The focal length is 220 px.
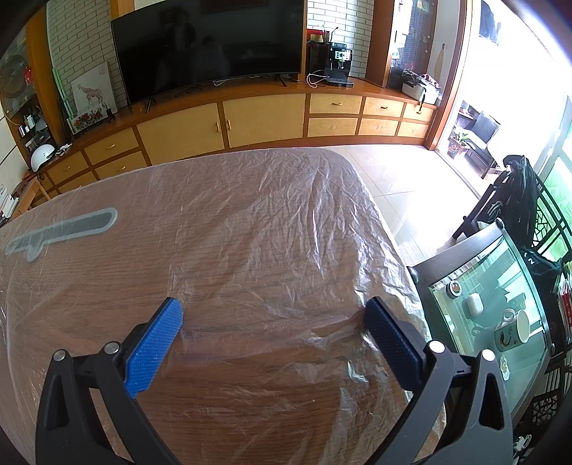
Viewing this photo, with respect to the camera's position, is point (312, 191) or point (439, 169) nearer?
point (312, 191)

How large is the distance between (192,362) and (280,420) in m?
0.05

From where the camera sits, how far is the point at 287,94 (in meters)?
1.19

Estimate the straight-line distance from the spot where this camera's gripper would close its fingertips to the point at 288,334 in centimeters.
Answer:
3.0

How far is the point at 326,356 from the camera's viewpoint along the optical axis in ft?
0.31

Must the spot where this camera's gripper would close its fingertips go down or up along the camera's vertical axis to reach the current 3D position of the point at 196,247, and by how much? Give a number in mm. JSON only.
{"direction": "up", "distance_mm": 33}

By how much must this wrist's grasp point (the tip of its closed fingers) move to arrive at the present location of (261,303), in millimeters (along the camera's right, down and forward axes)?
(-8, -4, -18)

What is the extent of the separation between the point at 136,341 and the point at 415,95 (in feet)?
7.19

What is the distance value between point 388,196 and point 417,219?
0.24m

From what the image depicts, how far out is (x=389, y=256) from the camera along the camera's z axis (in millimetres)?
126

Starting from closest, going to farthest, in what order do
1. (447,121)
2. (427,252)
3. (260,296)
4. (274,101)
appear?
(260,296) < (427,252) < (274,101) < (447,121)

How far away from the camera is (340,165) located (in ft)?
0.59

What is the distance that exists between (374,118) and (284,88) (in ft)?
2.63

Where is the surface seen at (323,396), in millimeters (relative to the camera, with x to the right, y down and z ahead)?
(22, 73, 83)

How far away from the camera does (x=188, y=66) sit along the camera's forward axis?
1004 millimetres

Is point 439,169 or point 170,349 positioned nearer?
point 170,349

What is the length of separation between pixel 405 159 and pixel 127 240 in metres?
2.00

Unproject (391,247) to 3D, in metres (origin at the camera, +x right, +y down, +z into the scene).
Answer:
(0.076, 0.004, 0.130)

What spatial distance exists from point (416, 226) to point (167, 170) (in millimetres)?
1347

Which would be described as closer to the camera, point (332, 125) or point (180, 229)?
point (180, 229)

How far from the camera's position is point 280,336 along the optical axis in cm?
10.1

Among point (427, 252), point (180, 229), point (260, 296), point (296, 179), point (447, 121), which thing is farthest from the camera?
point (447, 121)

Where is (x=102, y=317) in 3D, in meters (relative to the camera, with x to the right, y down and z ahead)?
(-0.111, 0.048, 0.101)

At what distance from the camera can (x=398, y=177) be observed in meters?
1.39

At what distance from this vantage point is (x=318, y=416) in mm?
77

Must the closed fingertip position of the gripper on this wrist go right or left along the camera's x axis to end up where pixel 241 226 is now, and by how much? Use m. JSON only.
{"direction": "left", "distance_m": 0.023}

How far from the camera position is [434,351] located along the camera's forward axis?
0.06m
